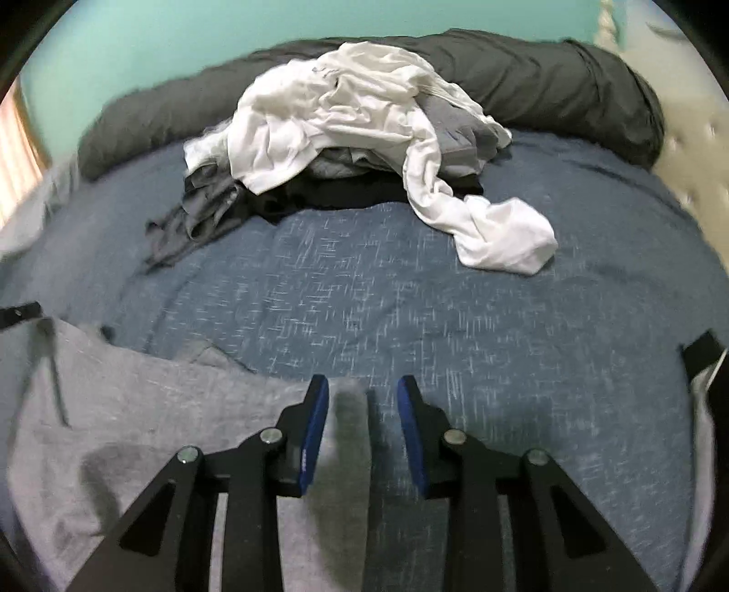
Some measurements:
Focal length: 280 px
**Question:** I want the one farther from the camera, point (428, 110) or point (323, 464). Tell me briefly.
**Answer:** Looks like point (428, 110).

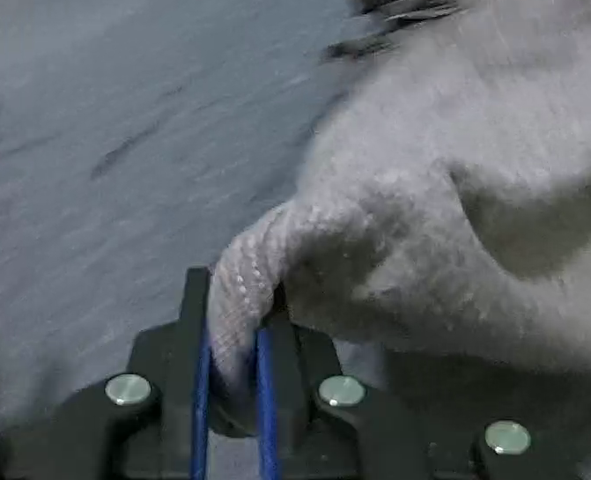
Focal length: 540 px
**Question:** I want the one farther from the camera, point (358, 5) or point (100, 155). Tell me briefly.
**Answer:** Looks like point (358, 5).

